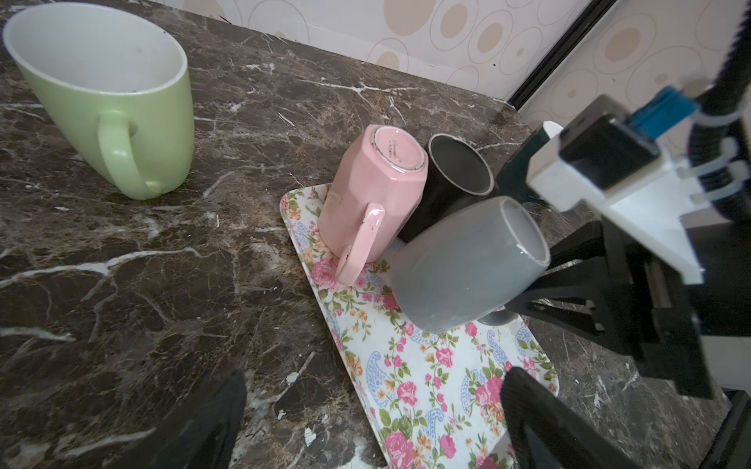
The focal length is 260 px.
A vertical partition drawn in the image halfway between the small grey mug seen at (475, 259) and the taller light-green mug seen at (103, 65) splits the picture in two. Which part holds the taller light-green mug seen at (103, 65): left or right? Left
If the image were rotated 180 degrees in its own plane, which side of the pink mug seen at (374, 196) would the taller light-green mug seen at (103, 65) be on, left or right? Right
